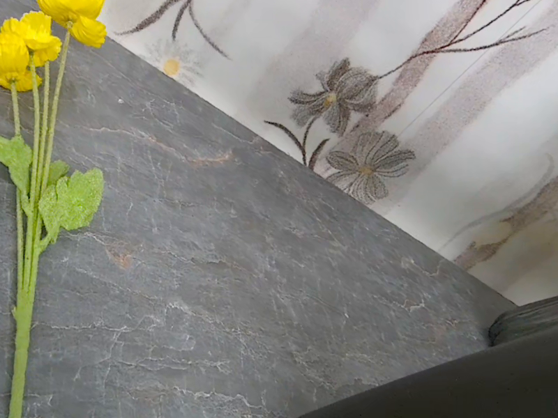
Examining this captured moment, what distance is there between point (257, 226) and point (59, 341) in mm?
244

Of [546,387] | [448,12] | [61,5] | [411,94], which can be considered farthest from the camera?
[411,94]

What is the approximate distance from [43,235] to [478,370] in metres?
0.260

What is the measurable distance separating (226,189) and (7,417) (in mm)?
297

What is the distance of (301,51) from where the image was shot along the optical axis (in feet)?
1.857

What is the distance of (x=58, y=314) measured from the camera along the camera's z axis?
27.7cm

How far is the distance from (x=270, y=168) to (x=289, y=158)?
0.169 ft

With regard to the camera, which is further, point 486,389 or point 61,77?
point 61,77

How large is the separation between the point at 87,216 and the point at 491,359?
0.249m

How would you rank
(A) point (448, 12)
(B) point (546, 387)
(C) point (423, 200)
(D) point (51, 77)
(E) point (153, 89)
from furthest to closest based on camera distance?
(C) point (423, 200) → (A) point (448, 12) → (E) point (153, 89) → (D) point (51, 77) → (B) point (546, 387)

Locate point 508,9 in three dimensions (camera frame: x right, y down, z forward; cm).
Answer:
(22.3, -19.4, 56.8)

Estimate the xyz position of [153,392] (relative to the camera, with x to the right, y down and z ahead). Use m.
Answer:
(-0.082, 0.113, 0.295)

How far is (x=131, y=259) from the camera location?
0.343 meters

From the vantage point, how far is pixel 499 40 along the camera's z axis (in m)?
0.587

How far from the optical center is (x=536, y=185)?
69.4 centimetres

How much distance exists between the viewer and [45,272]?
11.27 inches

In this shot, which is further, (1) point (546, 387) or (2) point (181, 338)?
(2) point (181, 338)

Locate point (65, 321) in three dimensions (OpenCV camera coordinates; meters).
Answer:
(-0.137, 0.069, 0.277)

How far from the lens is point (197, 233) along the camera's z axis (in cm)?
41.1

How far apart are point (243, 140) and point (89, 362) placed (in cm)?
33.5

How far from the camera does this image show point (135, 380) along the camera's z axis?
29.0cm

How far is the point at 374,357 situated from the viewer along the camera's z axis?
1.566 ft

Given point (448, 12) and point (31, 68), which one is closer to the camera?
point (31, 68)
